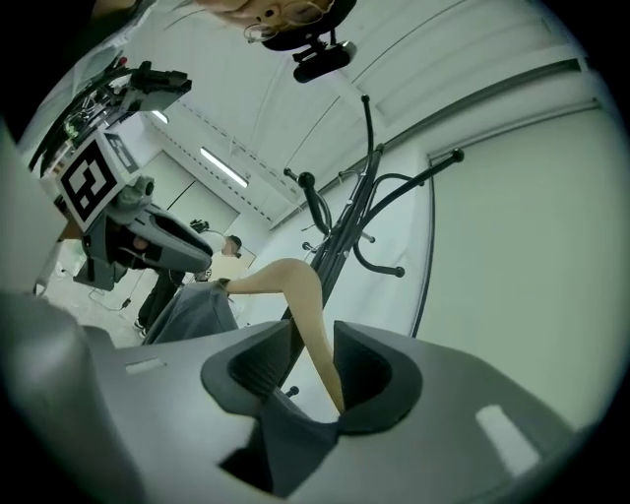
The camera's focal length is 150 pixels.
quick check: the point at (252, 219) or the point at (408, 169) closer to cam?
point at (408, 169)
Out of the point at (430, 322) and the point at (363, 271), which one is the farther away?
point at (363, 271)
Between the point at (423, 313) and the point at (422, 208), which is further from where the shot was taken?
point at (422, 208)
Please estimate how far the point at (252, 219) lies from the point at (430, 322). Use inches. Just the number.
187.2
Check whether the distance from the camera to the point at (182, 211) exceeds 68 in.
Yes.
